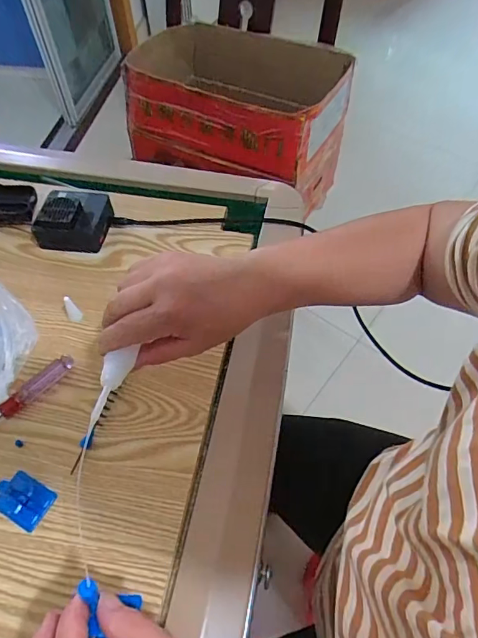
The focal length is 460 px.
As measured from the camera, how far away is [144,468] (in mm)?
410

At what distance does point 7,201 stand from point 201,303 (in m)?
0.401

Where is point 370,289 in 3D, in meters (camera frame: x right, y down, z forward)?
(0.114, -0.026, 0.400)

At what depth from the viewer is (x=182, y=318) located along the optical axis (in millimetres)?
318

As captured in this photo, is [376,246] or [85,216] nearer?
[376,246]

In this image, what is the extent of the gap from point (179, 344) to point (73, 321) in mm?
208

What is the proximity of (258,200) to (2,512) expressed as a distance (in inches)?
18.03

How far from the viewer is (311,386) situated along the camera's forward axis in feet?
4.140

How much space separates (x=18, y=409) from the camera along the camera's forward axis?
17.27 inches

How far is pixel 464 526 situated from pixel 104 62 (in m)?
2.421

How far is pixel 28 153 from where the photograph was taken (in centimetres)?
66.6

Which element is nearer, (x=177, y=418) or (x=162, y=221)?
(x=177, y=418)

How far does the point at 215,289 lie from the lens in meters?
0.326

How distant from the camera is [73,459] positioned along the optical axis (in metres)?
0.413

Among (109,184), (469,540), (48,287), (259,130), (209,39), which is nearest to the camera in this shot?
(469,540)

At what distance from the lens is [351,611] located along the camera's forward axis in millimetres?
348

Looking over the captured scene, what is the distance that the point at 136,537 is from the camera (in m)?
0.379

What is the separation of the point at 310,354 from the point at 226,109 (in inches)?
26.25

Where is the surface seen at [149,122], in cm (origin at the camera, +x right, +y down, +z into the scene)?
(-18.3, -40.2, 92.5)

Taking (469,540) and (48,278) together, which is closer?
(469,540)

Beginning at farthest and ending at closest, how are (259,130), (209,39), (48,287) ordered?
(209,39) > (259,130) > (48,287)

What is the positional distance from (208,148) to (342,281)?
0.618 m

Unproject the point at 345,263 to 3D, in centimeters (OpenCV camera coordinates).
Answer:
(8.9, -4.7, 38.6)
